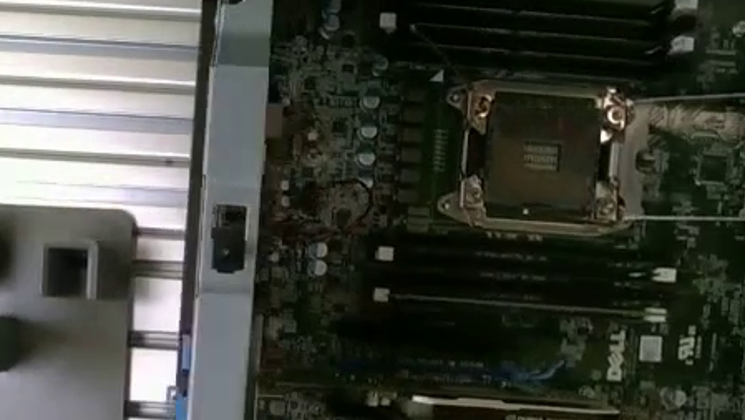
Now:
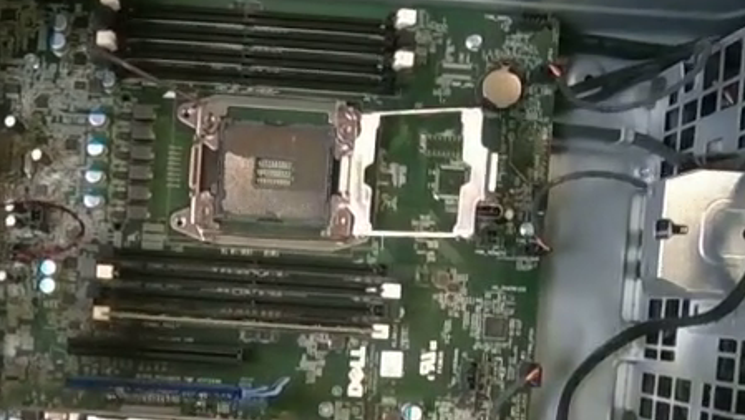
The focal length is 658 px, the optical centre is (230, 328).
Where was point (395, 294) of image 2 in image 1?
[671, 278]
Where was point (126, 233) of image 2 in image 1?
[392, 216]
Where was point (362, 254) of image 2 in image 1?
[624, 240]
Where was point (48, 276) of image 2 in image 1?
[320, 258]
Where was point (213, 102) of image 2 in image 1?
[481, 86]
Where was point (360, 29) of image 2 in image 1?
[630, 14]
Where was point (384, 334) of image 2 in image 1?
[659, 317]
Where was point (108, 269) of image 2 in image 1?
[390, 251]
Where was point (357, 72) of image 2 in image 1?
[624, 57]
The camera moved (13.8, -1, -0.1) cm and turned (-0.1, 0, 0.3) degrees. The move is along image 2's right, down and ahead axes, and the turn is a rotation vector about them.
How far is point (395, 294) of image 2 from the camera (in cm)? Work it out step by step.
In image 1: (671, 278)
Lens distortion: small
Without the rotation = (671, 278) rotated by (0.1, 0, -0.3) degrees = (671, 275)
Disparity in x = 671 - 395 = 276 px
Pixels from centre = 671 - 230 = 441 px
Depth = (focal length * move right - pixels from centre * move ahead) / disparity = (658 * 13.8 - 441 * (-0.1)) / 276 = (9080.4 - (-44.1)) / 276 = 9124.5 / 276 = 33.1 cm
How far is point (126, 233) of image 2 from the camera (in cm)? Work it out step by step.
In image 1: (392, 216)
Lens distortion: small
Without the rotation = (392, 216) rotated by (0.1, 0, -0.3) degrees = (391, 214)
Disparity in x = 391 - 126 = 265 px
Pixels from centre = 391 - 230 = 161 px
Depth = (focal length * move right - pixels from centre * move ahead) / disparity = (658 * 13.8 - 161 * (-0.1)) / 265 = (9080.4 - (-16.1)) / 265 = 9096.5 / 265 = 34.3 cm
